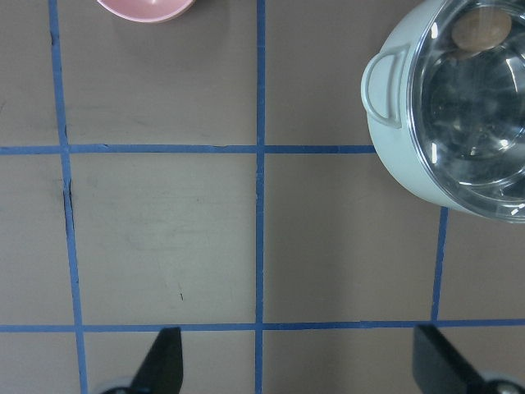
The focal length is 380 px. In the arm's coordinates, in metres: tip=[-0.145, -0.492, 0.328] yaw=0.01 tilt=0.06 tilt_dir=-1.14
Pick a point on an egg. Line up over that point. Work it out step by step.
Egg: at (481, 29)
Where the gripper would land: (268, 202)
Error right in the picture ≈ 0.223 m
Error up in the picture ≈ 0.191 m
Picture right, in the arm's axes = (cos(yaw), sin(yaw)) = (cos(0.01), sin(0.01)) = (1.000, 0.010)
Picture up, in the arm's axes = (-sin(yaw), cos(yaw)) = (-0.010, 1.000)
Move = error right · picture right + error up · picture up = 0.223 · (1.000, 0.010) + 0.191 · (-0.010, 1.000) = (0.221, 0.193) m
New position = tip + move = (-0.145, -0.492) + (0.221, 0.193) = (0.076, -0.299) m
Distance to move = √(0.221² + 0.193²) = 0.293 m
Lined up already (within 0.02 m)? 0.293 ≥ 0.02, so no
